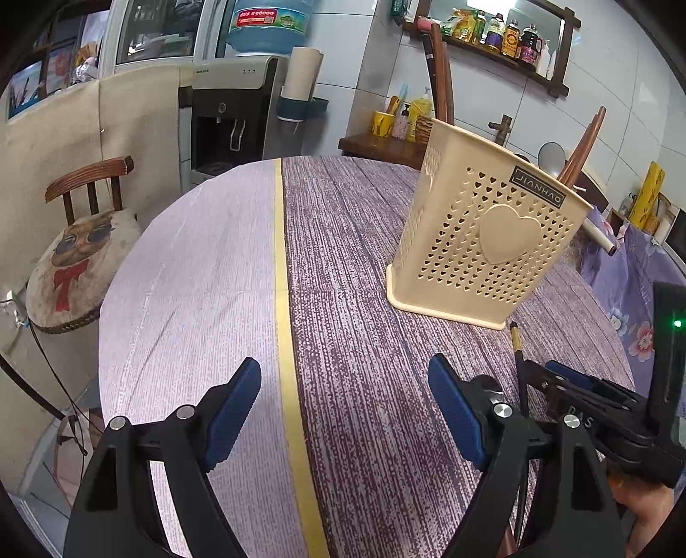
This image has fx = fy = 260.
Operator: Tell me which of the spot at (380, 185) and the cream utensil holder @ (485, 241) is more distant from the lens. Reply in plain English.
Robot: Comparing the cream utensil holder @ (485, 241) and the spot at (380, 185), the more distant object is the spot at (380, 185).
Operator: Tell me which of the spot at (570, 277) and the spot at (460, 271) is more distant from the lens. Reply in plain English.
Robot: Comparing the spot at (460, 271) and the spot at (570, 277), the more distant object is the spot at (570, 277).
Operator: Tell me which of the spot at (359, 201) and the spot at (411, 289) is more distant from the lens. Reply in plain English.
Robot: Comparing the spot at (411, 289) and the spot at (359, 201), the more distant object is the spot at (359, 201).
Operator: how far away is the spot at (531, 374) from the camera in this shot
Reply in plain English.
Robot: The spot at (531, 374) is at a depth of 16.4 centimetres.
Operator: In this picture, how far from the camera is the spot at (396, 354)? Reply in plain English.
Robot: Looking through the camera, the spot at (396, 354) is about 19.2 centimetres away.
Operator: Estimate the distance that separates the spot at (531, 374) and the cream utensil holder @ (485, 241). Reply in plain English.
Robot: The actual distance between the spot at (531, 374) and the cream utensil holder @ (485, 241) is close to 11.5 centimetres.
